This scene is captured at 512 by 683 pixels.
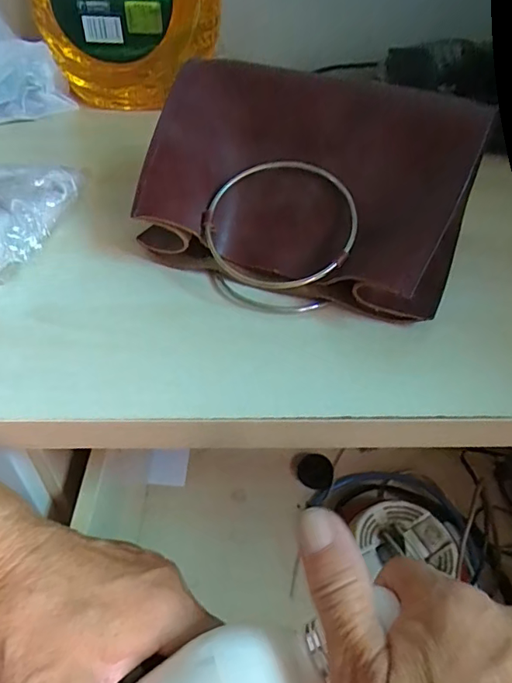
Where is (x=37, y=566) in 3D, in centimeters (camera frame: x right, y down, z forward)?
(-8.8, 9.0, 20.1)

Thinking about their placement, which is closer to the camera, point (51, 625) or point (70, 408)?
point (51, 625)

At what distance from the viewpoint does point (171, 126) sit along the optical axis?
0.344 metres

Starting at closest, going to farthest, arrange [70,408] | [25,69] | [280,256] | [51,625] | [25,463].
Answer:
[51,625] < [70,408] < [25,463] < [280,256] < [25,69]

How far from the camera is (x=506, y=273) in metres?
0.366

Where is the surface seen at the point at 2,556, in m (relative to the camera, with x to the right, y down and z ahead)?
(-0.102, 0.086, 0.200)

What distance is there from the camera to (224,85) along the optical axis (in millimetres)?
360

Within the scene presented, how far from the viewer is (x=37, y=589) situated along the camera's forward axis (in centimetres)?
19.5

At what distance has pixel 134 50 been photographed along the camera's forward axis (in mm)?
552

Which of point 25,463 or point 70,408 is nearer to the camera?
point 70,408

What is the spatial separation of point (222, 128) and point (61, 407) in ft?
0.722

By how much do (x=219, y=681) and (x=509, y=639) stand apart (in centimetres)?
10.2

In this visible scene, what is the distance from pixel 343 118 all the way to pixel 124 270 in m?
0.183

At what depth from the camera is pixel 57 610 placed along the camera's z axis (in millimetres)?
193

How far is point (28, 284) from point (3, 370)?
8.7cm

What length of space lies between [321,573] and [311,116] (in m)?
0.287

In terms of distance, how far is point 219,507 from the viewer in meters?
0.456

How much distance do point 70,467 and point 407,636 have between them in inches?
9.71

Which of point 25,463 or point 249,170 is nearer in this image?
point 25,463

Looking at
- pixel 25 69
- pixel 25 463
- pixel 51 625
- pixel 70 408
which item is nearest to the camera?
pixel 51 625

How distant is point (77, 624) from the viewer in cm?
19.2

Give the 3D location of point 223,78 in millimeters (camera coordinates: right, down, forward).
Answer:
(-23, -191, 362)

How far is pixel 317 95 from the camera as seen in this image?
347 mm
